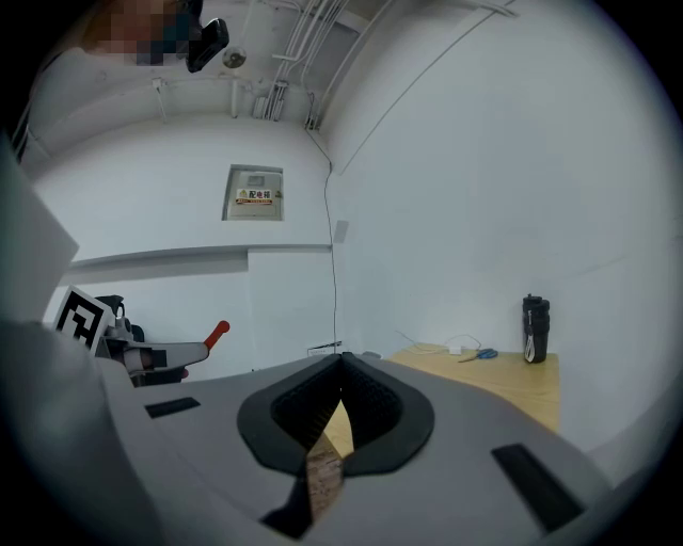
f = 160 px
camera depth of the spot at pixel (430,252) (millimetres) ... 670
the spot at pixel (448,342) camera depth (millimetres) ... 595
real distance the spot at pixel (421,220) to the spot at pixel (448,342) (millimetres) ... 568
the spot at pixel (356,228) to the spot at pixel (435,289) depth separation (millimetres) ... 517
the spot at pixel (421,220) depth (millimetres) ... 698
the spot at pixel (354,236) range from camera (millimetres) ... 1199
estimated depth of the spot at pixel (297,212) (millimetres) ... 1228
